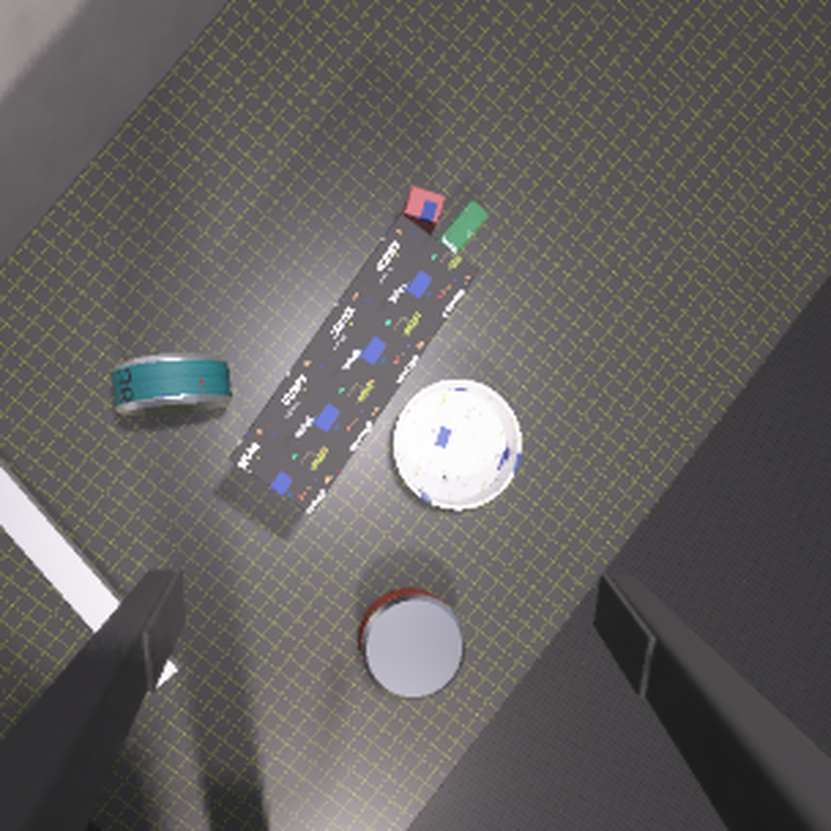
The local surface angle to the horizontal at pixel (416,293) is 0 deg.
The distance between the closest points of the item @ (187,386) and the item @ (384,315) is 0.031 m.
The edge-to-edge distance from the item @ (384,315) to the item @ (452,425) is 0.020 m.
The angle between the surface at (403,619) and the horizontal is 1 deg.
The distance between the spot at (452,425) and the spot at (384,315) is 0.160 m.
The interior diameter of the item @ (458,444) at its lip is 0.100 m.
